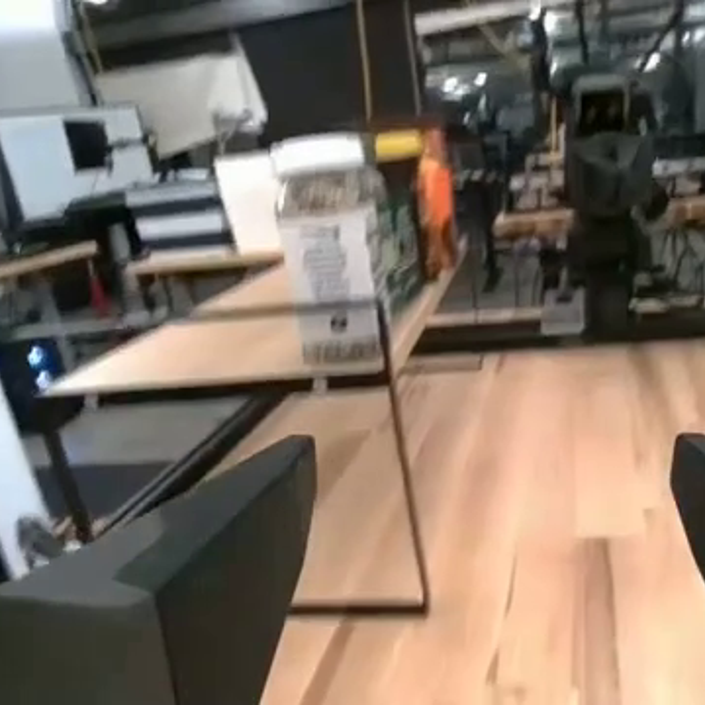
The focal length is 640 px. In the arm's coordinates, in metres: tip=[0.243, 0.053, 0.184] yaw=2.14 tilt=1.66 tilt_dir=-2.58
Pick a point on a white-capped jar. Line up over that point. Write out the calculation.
White-capped jar: pixel (329, 255)
Spot straight below the gripper: below the image
Gap right in the image ≈ -0.064 m
Gap up in the image ≈ 0.206 m
Image right, in the arm's axes = (cos(yaw), sin(yaw)) = (cos(2.14), sin(2.14)) = (-0.539, 0.842)
Image up, in the arm's axes = (-sin(yaw), cos(yaw)) = (-0.842, -0.539)
Move = gap right × image right + gap up × image up = -0.064 × (-0.539, 0.842) + 0.206 × (-0.842, -0.539) = (-0.139, -0.165) m
New position = tip + move = (0.243, 0.053) + (-0.139, -0.165) = (0.104, -0.112) m
Length of the move = √((-0.139)² + (-0.165)²) = 0.216 m
Lined up already (within 0.02 m)? 0.216 ≥ 0.02, so no
